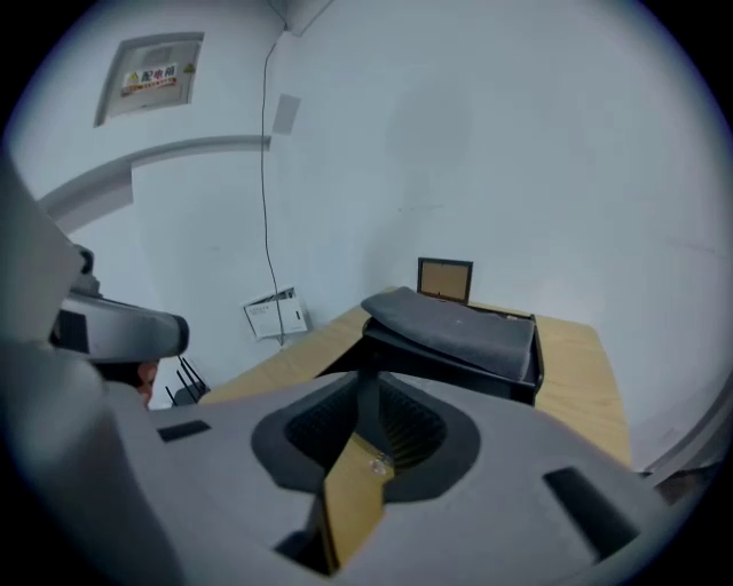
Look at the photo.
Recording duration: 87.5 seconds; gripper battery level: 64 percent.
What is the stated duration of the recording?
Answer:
87.5 seconds
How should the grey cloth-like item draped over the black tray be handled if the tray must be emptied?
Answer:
It should be grasped gently by an edge and lifted clear before the tray is emptied.
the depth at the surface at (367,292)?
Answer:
681 millimetres
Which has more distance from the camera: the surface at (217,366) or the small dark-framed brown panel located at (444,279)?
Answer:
the surface at (217,366)
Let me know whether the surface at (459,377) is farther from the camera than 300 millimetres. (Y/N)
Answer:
N
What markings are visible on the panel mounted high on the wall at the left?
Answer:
It bears a label with Chinese characters and a yellow warning triangle.
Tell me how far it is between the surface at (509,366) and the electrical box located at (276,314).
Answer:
902 millimetres
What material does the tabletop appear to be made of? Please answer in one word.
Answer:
Wood
